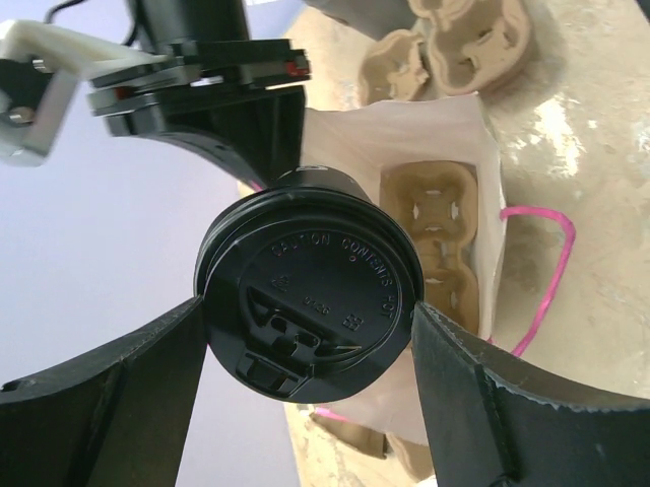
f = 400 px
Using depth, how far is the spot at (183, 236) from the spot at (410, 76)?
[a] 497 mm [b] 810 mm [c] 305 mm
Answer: a
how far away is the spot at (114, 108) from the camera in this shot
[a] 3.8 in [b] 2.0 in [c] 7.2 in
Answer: c
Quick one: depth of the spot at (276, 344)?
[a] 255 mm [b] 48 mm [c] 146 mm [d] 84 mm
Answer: c
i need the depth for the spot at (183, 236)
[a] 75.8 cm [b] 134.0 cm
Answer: a
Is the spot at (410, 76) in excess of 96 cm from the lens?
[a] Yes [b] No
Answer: b
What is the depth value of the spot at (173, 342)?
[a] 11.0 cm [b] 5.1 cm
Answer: a
